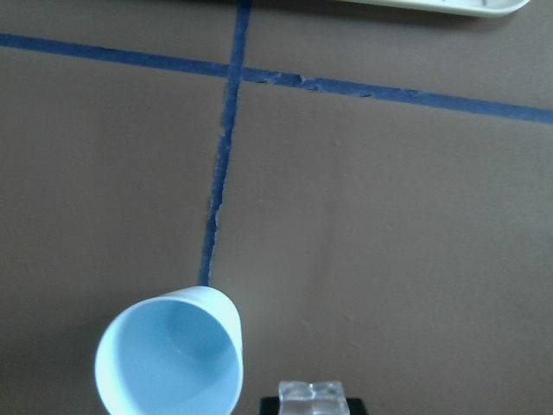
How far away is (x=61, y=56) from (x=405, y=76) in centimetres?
25.3

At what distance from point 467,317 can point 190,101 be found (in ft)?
0.83

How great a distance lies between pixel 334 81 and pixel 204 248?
15.4cm

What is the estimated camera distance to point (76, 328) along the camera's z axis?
0.963 ft

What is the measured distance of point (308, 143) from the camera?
0.951ft

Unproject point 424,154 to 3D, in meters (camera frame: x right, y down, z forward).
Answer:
(0.106, -0.037, 0.288)

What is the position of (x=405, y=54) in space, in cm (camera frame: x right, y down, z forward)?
(9.2, -10.9, 28.8)

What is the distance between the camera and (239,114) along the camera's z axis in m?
0.29

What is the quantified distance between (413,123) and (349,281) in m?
0.12

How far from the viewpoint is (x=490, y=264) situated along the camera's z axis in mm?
286

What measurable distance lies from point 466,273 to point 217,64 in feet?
0.77

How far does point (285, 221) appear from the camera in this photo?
0.952ft

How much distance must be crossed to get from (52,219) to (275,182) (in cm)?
16.7

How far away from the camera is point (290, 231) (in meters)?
0.29

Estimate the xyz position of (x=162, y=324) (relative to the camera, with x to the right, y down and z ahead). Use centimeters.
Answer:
(-8.1, 8.4, 28.2)

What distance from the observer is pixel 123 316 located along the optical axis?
211 millimetres

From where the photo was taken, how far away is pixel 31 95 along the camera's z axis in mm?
296

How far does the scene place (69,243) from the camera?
29.4 cm
